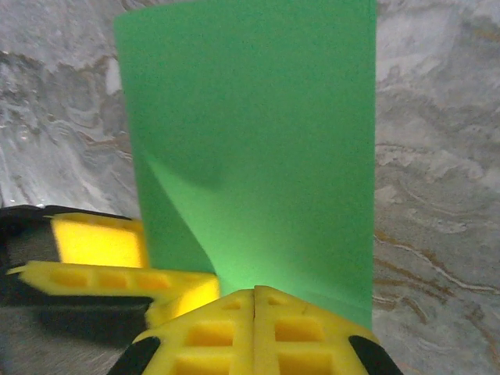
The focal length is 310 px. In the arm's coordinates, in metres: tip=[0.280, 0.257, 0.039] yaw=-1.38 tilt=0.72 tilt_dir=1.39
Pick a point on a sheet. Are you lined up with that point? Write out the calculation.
Sheet: pixel (258, 141)
Going straight down, the gripper lands at: (289, 278)
Gap right in the image ≈ -0.011 m
Gap up in the image ≈ 0.049 m
Image right, in the arm's axes = (cos(yaw), sin(yaw)) = (cos(-1.38), sin(-1.38)) = (0.190, -0.982)
Image up, in the arm's axes = (-sin(yaw), cos(yaw)) = (0.982, 0.190)
Move = gap right × image right + gap up × image up = -0.011 × (0.190, -0.982) + 0.049 × (0.982, 0.190) = (0.046, 0.020) m
Target = tip + move = (0.280, 0.257) + (0.046, 0.020) = (0.326, 0.277) m
Length of the move = √(0.046² + 0.020²) = 0.050 m
Lined up (within 0.02 m)? 0.050 ≥ 0.02, so no
